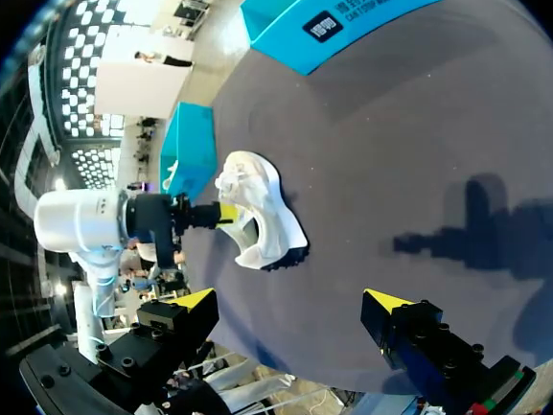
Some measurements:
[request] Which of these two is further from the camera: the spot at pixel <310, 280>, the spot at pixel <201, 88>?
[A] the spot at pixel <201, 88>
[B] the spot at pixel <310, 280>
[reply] [A]
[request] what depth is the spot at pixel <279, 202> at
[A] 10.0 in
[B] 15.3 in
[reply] [B]
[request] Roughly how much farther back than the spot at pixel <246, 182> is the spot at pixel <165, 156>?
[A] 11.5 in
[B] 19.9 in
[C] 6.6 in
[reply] [B]
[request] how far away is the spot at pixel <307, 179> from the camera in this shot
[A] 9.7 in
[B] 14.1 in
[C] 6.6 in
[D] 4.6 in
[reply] [B]
